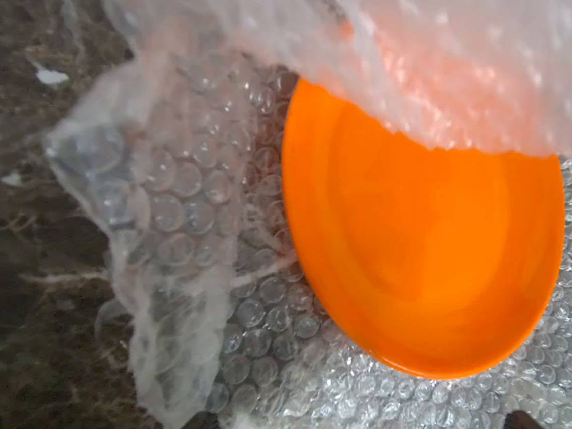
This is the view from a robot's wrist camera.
What's the z-distance of the spot at pixel 265,218 from the camera?
13.4 cm.
Where along the depth axis is the spot at pixel 266,418, counting from the camera?
12.2 cm.
If I'm looking through this camera, how far away is the spot at pixel 541,406?
15.6 cm.
In this picture, how far from the camera is the spot at pixel 157,402?
11.6 cm.
